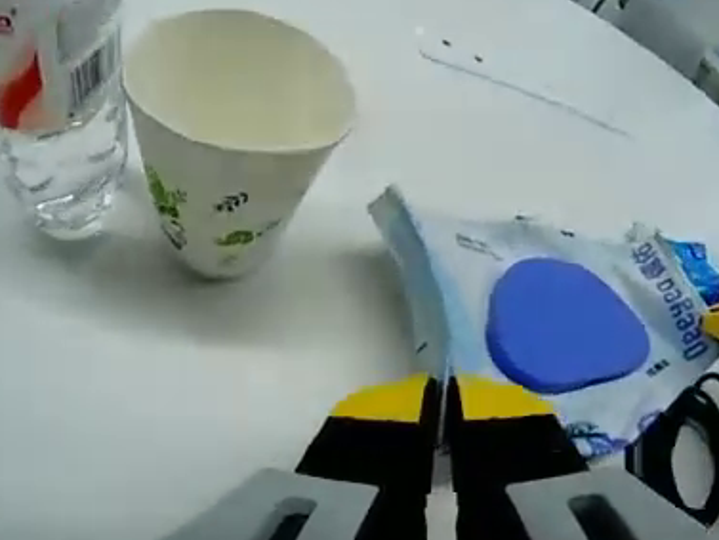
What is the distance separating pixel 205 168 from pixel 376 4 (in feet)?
1.048

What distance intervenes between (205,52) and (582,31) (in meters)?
0.733

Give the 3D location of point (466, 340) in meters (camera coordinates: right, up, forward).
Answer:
(0.037, -0.026, 0.138)

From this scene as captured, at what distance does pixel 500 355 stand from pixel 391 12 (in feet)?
1.056

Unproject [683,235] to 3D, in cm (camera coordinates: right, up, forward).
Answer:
(30.6, 2.0, 29.4)

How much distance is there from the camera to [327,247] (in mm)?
178

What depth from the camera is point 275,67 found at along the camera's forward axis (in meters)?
0.121

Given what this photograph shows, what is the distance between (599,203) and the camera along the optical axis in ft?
0.874

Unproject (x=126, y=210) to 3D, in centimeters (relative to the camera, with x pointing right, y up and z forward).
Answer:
(-10.2, 2.0, 15.3)

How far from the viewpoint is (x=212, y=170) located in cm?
9.4

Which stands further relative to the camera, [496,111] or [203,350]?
[496,111]

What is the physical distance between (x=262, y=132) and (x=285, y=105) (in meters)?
0.014

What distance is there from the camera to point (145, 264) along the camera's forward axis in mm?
146

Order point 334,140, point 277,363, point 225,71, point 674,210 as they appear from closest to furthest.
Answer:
point 334,140 → point 225,71 → point 277,363 → point 674,210

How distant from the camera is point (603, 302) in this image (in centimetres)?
17.0

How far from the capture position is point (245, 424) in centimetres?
13.1

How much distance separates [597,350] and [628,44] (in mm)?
950

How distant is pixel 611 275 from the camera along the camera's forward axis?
0.195 metres

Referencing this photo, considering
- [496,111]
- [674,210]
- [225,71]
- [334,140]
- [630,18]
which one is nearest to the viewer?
[334,140]

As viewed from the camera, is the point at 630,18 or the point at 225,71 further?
the point at 630,18

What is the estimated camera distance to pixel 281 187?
0.354 ft

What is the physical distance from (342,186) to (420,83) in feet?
0.421

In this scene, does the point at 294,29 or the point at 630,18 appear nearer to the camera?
the point at 294,29
